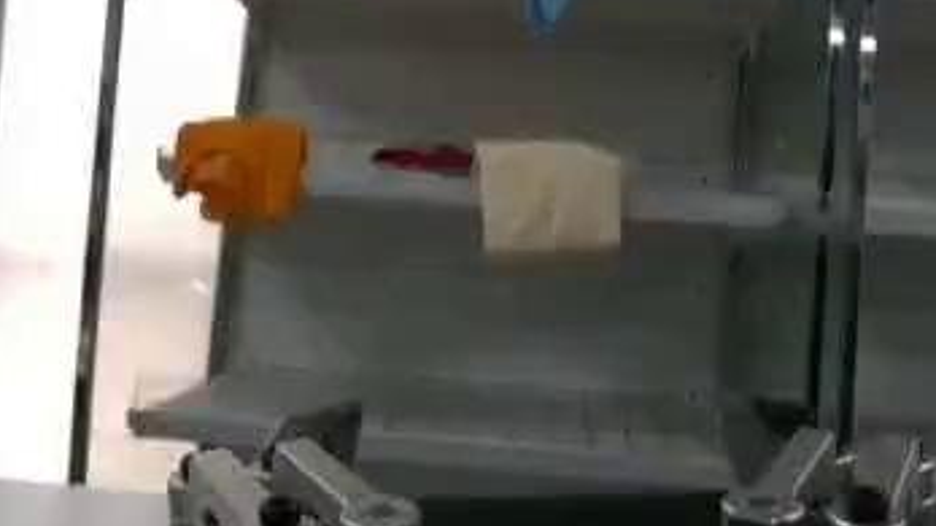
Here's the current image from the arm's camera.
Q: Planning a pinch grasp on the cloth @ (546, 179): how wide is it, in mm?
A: It measures about 193 mm.
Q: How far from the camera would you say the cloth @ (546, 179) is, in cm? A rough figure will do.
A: I'd say 124 cm.
